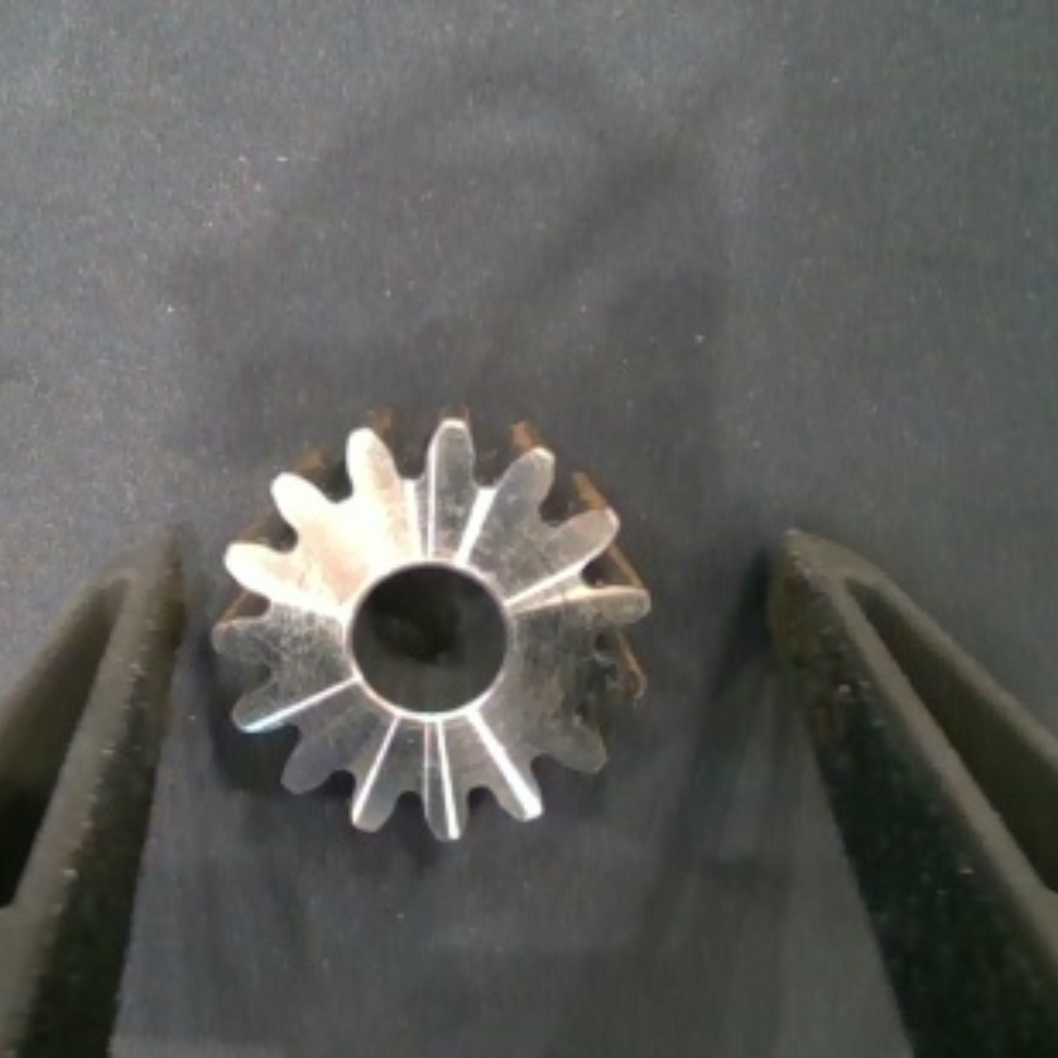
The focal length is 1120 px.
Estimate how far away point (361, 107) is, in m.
0.119
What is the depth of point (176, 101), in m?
0.121
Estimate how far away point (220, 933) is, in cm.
14.7
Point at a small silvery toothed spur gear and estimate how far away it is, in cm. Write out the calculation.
Location: (439, 614)
Opposite edges: (366, 825), (475, 450)
Apparent size = √((475 − 366)² + (825 − 450)²) = 391 px
Real size ≈ 4.1 cm
Distance = focal length × real size / apparent size = 1120 × 4.1 / 391 = 11.7 cm
